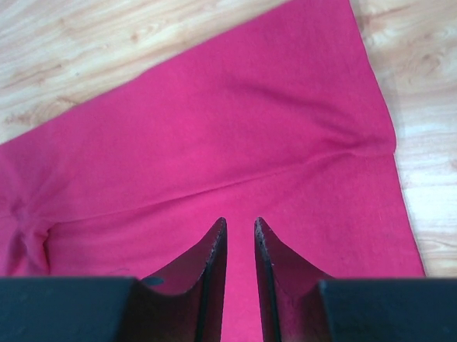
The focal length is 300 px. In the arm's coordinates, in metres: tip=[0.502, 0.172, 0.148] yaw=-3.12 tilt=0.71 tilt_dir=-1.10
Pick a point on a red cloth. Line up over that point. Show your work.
Red cloth: at (264, 122)
Where the gripper would land: (292, 177)
Offset right in the picture ~ -0.025 m
Offset up in the picture ~ 0.048 m
Picture right, in the arm's axes = (cos(yaw), sin(yaw)) = (cos(-3.12), sin(-3.12)) = (-1.000, -0.022)
Picture up, in the arm's axes = (-sin(yaw), cos(yaw)) = (0.022, -1.000)
Move = offset right * picture right + offset up * picture up = -0.025 * (-1.000, -0.022) + 0.048 * (0.022, -1.000) = (0.026, -0.047) m
New position = tip + move = (0.502, 0.172) + (0.026, -0.047) = (0.528, 0.125) m
Length of the move = sqrt(0.026**2 + (-0.047)**2) = 0.054 m
Lined up before moving (within 0.02 m)? 0.054 >= 0.02, so no
